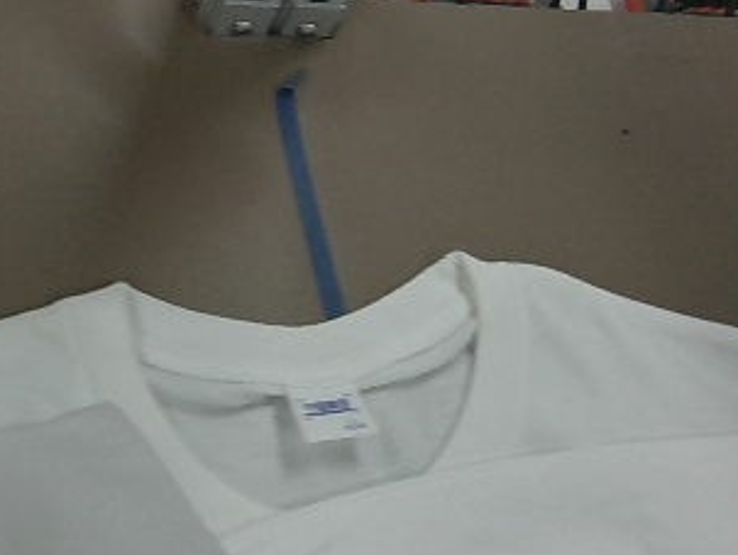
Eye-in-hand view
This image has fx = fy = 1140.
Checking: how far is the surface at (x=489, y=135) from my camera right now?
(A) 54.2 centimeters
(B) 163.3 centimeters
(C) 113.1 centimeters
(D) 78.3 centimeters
A
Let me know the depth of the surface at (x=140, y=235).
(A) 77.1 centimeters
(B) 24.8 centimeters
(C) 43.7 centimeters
C
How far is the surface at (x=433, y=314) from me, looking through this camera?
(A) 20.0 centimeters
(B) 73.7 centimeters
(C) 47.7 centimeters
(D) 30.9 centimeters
C
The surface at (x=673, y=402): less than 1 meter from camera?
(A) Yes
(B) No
A
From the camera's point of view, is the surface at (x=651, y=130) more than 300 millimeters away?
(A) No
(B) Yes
B
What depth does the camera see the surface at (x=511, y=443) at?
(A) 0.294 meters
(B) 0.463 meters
B
